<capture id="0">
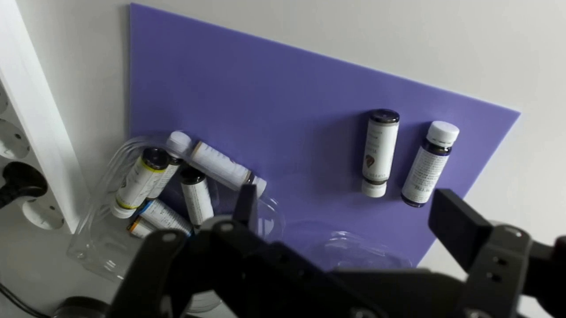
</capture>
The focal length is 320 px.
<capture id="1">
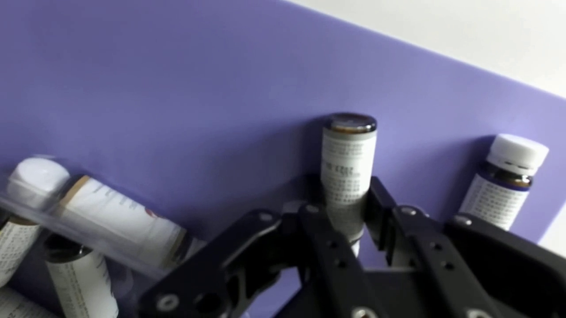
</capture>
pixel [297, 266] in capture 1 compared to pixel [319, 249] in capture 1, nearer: pixel [319, 249] in capture 1
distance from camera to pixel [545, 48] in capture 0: 24.2 cm
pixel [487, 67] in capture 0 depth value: 25.2 cm
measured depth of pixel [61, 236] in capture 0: 38.9 cm
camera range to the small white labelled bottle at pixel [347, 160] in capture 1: 14.5 cm
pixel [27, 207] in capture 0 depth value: 32.2 cm
